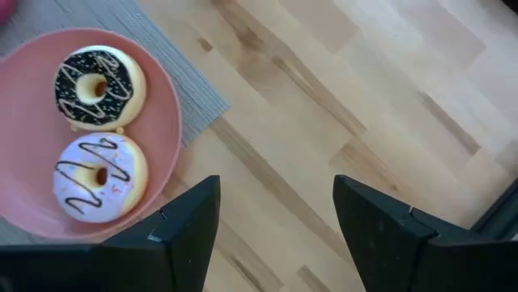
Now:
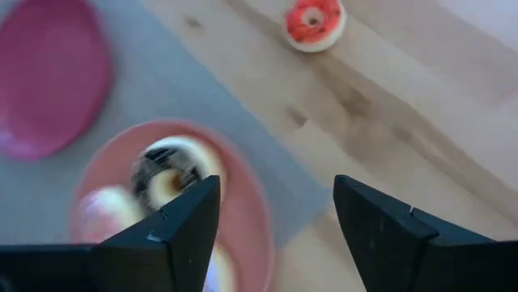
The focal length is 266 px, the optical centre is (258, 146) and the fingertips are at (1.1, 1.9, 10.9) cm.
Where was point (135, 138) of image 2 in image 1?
[57, 41]
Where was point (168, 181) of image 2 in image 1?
[92, 85]
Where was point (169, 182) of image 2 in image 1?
[92, 86]
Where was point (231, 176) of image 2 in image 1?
[152, 87]
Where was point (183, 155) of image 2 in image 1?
[110, 62]
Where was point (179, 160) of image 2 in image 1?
[104, 65]
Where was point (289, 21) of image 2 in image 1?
out of view
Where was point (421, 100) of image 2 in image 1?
[293, 41]
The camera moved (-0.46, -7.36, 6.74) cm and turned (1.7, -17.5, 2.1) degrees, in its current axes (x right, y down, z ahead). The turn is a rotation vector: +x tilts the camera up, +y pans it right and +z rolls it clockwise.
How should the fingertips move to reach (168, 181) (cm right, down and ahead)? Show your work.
Same point in image 1: (92, 85)
Lens distortion: small
Corrected for the turn = (92, 85) rotated by (-1.7, 17.5, -2.1) degrees = (188, 104)
Parallax in y = 104 − 181 = -77 px
Pixels from centre = 104 − 146 = -42 px
Depth = (focal length × move down − pixels from centre × move ahead) / parallax = (266 × (-7.36) − (-42) × 6.74) / (-77) = (-1957.76 − (-283.08)) / (-77) = -1674.68 / (-77) = 21.7 cm
Right of the camera = (x − centre x) × depth / focal length = (168 − 258) × 21.7 / 266 = -7.3 cm
Down from the camera = (y − centre y) × depth / focal length = (181 − 146) × 21.7 / 266 = 2.9 cm
From the fingertips = (right, down, depth) − fingertips = (-7.3, 2.9, 21.7) − (1.1, 1.9, 10.9) = (-8.4, 1.0, 10.8) cm
If I closed now, would that point be between the fingertips? no
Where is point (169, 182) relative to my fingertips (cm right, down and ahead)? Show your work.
Same point in image 1: (92, 86)
Lens distortion: small
Corrected for the turn = (92, 86) rotated by (-1.7, 17.5, -2.1) degrees = (188, 105)
Parallax in y = 105 − 182 = -77 px
Pixels from centre = 105 − 146 = -41 px
Depth = (focal length × move down − pixels from centre × move ahead) / parallax = (266 × (-7.36) − (-41) × 6.74) / (-77) = (-1957.76 − (-276.34)) / (-77) = -1681.42 / (-77) = 21.8 cm
Right of the camera = (x − centre x) × depth / focal length = (169 − 258) × 21.8 / 266 = -7.3 cm
Down from the camera = (y − centre y) × depth / focal length = (182 − 146) × 21.8 / 266 = 3.0 cm
From the fingertips = (right, down, depth) − fingertips = (-7.3, 3.0, 21.8) − (1.1, 1.9, 10.9) = (-8.4, 1.1, 10.9) cm
If I closed now, would that point be between the fingertips? no
